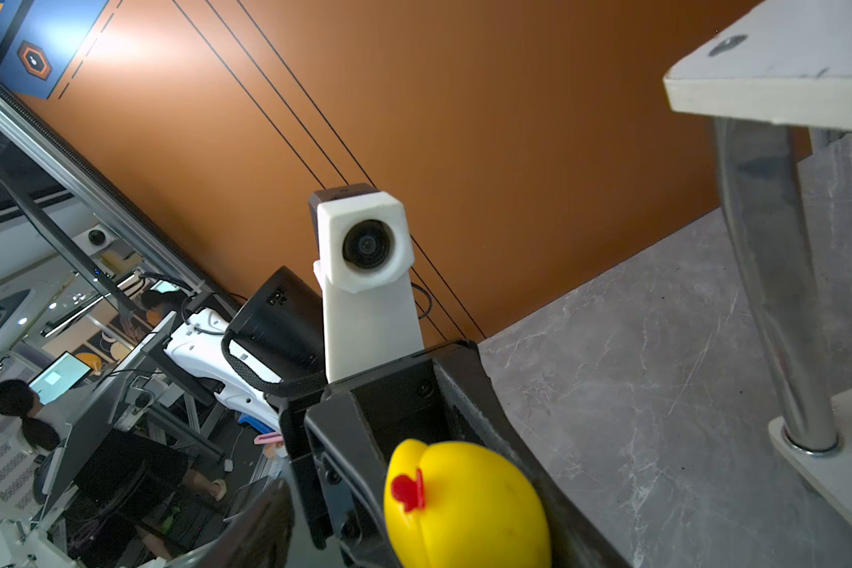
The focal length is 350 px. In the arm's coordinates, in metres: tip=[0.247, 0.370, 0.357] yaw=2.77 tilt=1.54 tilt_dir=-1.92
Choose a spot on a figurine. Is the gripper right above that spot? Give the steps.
Figurine: pixel (468, 526)
Where the gripper would land: below the picture
Error right in the picture ≈ 0.020 m
Error up in the picture ≈ -0.018 m (measured in the arm's xy plane; from this camera angle, the point appears above the landing spot)
Picture right, in the arm's axes = (cos(yaw), sin(yaw)) = (cos(2.77), sin(2.77)) = (-0.932, 0.363)
Picture up, in the arm's axes = (-sin(yaw), cos(yaw)) = (-0.363, -0.932)
Move = error right × picture right + error up × picture up = 0.020 × (-0.932, 0.363) + (-0.018) × (-0.363, -0.932) = (-0.012, 0.024) m
Target = tip + move = (0.247, 0.370) + (-0.012, 0.024) = (0.235, 0.394) m
Length of the move = √((-0.012)² + 0.024²) = 0.027 m
Lined up (within 0.02 m)? 0.027 ≥ 0.02, so no
